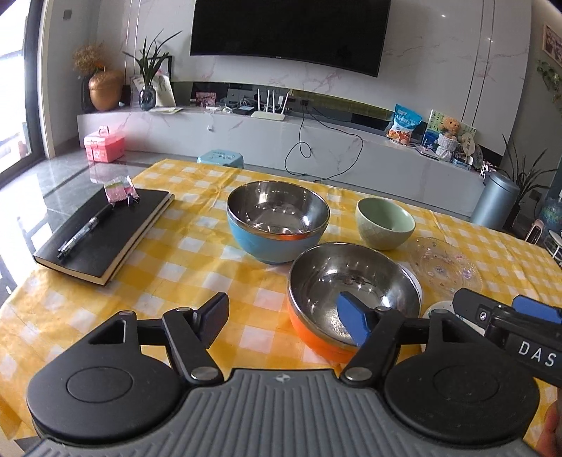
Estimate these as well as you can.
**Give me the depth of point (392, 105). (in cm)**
146.6

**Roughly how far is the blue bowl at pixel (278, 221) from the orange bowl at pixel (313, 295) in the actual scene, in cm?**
13.0

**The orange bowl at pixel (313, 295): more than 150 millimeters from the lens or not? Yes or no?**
yes

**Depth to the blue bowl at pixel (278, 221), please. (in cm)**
34.6

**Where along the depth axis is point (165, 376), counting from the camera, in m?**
0.055

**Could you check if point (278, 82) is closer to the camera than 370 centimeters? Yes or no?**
yes

